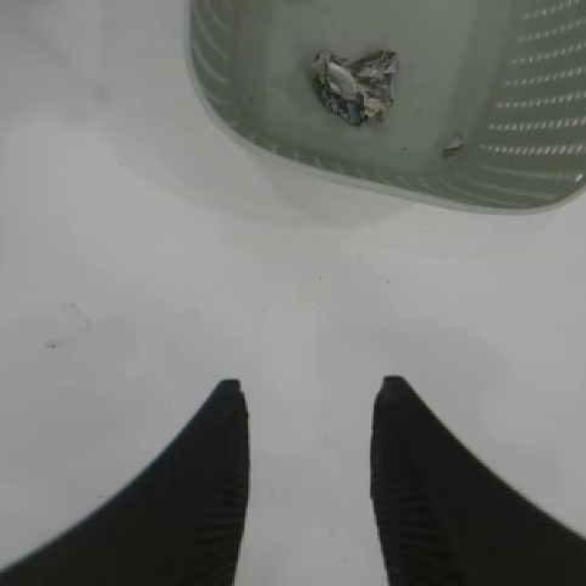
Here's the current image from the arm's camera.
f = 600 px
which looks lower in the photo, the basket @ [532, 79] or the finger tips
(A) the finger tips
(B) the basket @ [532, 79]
A
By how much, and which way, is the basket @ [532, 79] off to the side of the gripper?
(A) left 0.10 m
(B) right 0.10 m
B
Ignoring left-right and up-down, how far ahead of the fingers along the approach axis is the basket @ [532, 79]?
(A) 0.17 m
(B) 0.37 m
A
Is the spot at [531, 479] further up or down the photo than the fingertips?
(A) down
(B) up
A
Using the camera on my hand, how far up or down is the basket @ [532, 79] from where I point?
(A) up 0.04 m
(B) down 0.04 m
A
